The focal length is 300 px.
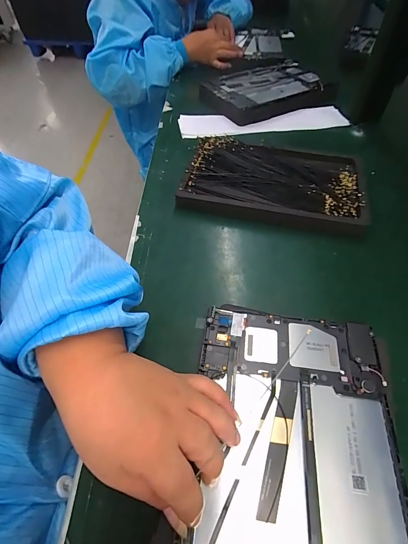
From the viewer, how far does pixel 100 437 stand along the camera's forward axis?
0.173 metres

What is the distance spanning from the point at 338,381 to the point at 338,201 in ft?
0.783

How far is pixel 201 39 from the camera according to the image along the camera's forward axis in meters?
0.676

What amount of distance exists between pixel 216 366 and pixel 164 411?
0.075 meters

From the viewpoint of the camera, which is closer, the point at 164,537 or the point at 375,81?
the point at 164,537

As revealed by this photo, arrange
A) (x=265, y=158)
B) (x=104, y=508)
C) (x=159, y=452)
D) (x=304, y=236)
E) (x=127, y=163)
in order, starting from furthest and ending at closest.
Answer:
1. (x=127, y=163)
2. (x=265, y=158)
3. (x=304, y=236)
4. (x=104, y=508)
5. (x=159, y=452)

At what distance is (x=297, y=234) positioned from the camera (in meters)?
0.376

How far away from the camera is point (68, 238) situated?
9.02 inches

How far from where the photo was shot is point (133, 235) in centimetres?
38.6

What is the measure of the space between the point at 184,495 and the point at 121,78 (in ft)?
2.652

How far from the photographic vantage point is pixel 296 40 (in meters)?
0.817

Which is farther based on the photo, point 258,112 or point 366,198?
point 258,112

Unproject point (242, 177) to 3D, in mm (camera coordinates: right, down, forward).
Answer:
(55, -135, 426)

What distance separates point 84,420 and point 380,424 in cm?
21.0

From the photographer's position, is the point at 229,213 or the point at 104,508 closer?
the point at 104,508

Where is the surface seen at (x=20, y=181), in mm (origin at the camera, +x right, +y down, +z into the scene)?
(-140, -69, 226)

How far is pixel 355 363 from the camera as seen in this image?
249 millimetres

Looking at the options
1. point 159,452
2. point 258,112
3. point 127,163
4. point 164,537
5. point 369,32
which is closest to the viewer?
point 159,452

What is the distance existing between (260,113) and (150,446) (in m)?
0.548

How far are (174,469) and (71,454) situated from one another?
16.8cm

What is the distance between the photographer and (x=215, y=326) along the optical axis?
0.276m

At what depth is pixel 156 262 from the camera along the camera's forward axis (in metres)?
0.364

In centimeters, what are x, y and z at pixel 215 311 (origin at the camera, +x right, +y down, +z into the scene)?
(1.1, 3.8, 28.3)
